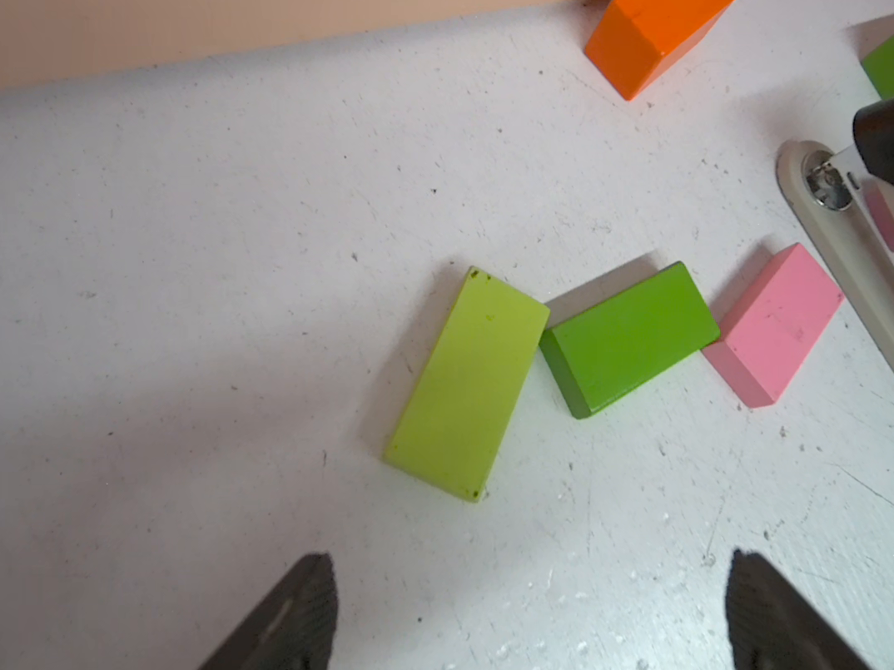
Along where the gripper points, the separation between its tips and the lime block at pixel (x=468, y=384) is 0.07 m.
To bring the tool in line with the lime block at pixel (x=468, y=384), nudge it left.
